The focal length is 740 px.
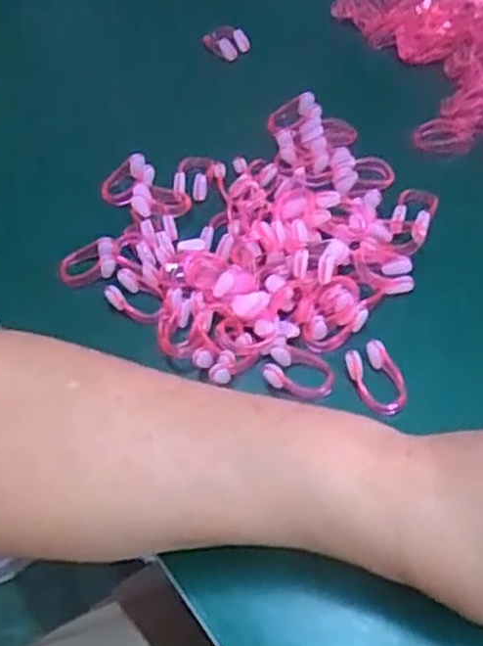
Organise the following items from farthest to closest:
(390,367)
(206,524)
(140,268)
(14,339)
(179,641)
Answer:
(179,641), (140,268), (390,367), (14,339), (206,524)

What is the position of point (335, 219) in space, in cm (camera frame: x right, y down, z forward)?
(5.3, -5.8, 41.3)

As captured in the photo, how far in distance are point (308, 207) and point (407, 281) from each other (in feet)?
0.229

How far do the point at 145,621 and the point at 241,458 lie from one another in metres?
0.228

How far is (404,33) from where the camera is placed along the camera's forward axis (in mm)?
517

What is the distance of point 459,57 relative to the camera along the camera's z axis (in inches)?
19.78

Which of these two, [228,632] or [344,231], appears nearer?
[228,632]

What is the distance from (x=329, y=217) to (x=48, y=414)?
19.5 centimetres

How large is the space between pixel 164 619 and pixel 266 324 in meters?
0.210

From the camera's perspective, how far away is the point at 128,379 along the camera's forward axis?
31.4 centimetres

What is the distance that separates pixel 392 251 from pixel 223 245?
0.308 ft

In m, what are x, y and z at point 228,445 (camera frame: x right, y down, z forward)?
(-0.005, 0.048, 0.291)

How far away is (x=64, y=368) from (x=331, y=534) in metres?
0.129

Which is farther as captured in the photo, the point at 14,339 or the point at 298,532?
the point at 14,339

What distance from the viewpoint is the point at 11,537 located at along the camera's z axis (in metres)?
0.306

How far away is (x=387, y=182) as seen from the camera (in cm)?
44.2

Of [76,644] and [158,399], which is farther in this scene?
[76,644]

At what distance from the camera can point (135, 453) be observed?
291 mm

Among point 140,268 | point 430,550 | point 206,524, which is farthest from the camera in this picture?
point 140,268

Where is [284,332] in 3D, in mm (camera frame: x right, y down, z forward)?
(22, 4, 376)

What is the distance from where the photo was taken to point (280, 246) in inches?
15.82

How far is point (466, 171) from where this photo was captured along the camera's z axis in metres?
0.449

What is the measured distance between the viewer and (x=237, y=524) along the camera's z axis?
28.8 cm
